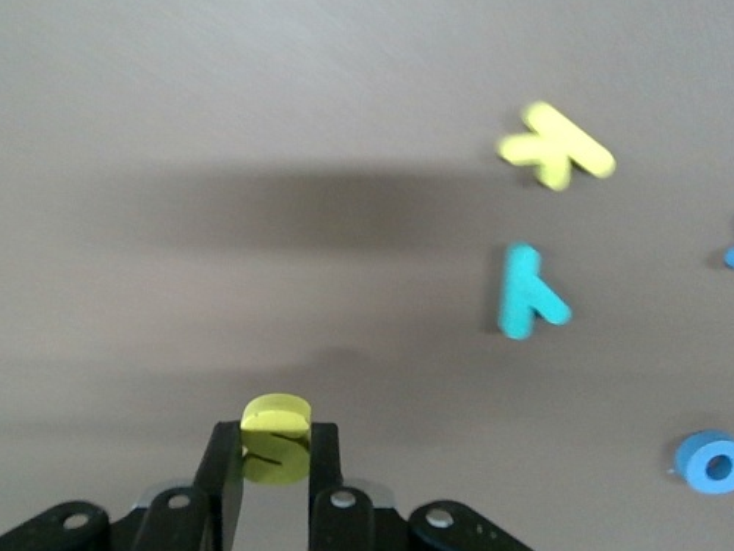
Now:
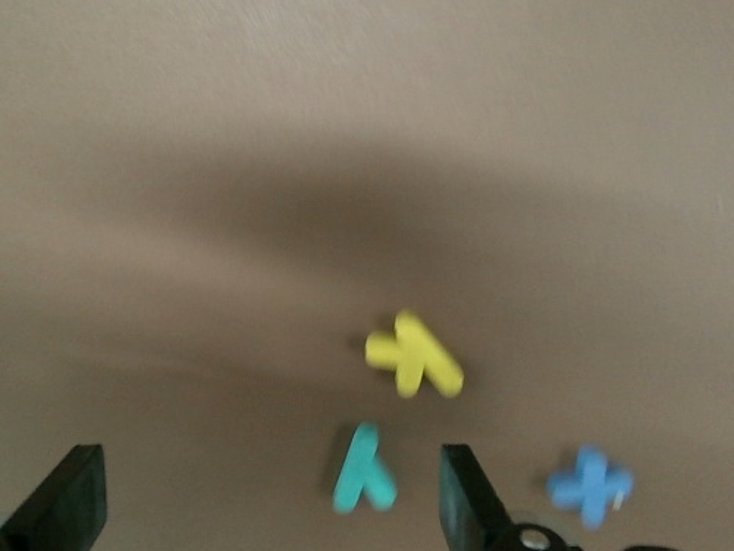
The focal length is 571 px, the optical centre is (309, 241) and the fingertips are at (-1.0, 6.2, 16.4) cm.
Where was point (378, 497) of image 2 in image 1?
[550, 311]
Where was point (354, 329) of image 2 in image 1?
[480, 135]
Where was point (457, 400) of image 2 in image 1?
[608, 186]
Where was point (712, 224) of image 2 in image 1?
out of view
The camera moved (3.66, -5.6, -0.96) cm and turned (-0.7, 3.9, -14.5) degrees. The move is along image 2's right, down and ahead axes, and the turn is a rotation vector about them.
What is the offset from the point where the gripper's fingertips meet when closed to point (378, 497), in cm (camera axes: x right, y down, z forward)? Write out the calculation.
Same point in image 1: (550, 311)
Lens distortion: small
Corrected for the turn = (550, 311) rotated by (0.7, -3.9, 14.5) degrees = (482, 354)
Shift in y = 354 - 497 = -143 px
Pixels from centre = 354 - 241 = 113 px
Depth = (focal length × move down - pixels from centre × move ahead) / shift = (571 × (-5.6) - 113 × (-0.96)) / (-143) = (-3197.6 - (-108.48)) / (-143) = -3089.12 / (-143) = 21.6 cm
Right of the camera = (x - centre x) × depth / focal length = (378 - 309) × 21.6 / 571 = 2.6 cm
Down from the camera = (y - centre y) × depth / focal length = (497 - 241) × 21.6 / 571 = 9.7 cm
Offset = (right, down, depth) - fingertips = (2.6, 9.7, 21.6) - (-1.0, 6.2, 16.4) = (3.6, 3.5, 5.2) cm
Between the fingers? no
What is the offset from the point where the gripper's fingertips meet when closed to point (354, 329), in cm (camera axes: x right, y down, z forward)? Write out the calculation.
Same point in image 1: (480, 135)
Lens distortion: small
Corrected for the turn = (480, 135) rotated by (0.7, -3.9, 14.5) degrees = (461, 171)
Shift in y = 171 - 329 = -158 px
Pixels from centre = 171 - 241 = -70 px
Depth = (focal length × move down - pixels from centre × move ahead) / shift = (571 × (-5.6) - (-70) × (-0.96)) / (-158) = (-3197.6 - 67.2) / (-158) = -3264.8 / (-158) = 20.7 cm
Right of the camera = (x - centre x) × depth / focal length = (354 - 309) × 20.7 / 571 = 1.6 cm
Down from the camera = (y - centre y) × depth / focal length = (329 - 241) × 20.7 / 571 = 3.2 cm
Offset = (right, down, depth) - fingertips = (1.6, 3.2, 20.7) - (-1.0, 6.2, 16.4) = (2.6, -3.0, 4.3) cm
Between the fingers? no
